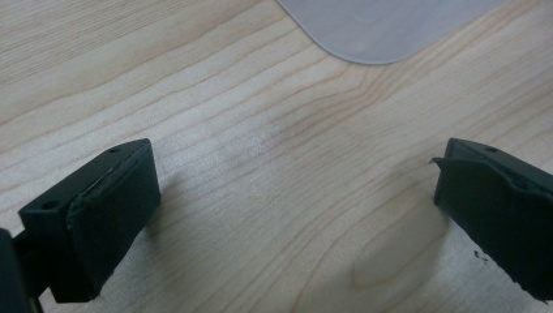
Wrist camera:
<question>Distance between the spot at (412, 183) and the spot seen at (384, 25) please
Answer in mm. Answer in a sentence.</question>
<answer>That's roughly 72 mm.</answer>
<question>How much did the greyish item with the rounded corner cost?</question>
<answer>Can't tell from the photo.</answer>
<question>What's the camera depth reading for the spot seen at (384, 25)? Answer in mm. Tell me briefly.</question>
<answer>Looks like 125 mm.</answer>
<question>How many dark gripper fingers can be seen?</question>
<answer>Two.</answer>
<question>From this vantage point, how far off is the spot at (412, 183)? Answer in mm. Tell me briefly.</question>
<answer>Looks like 101 mm.</answer>
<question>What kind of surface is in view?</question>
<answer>A light wood-grain surface.</answer>
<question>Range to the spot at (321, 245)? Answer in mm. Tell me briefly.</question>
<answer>Looks like 94 mm.</answer>
